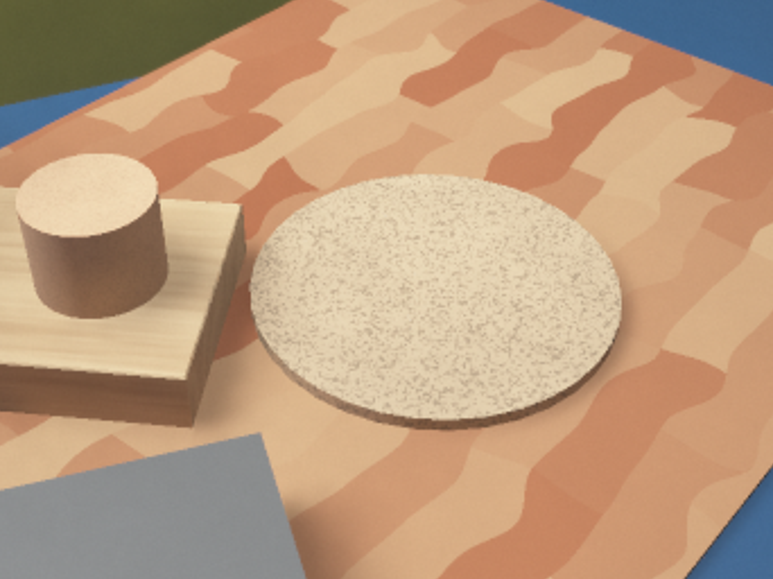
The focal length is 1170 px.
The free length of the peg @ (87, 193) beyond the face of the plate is 2.7cm.
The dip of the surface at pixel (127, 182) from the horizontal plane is 0 degrees.
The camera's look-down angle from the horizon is 41 degrees.
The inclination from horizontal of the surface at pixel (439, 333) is 0 degrees.
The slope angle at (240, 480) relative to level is 0 degrees.
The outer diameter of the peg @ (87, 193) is 3.5cm.
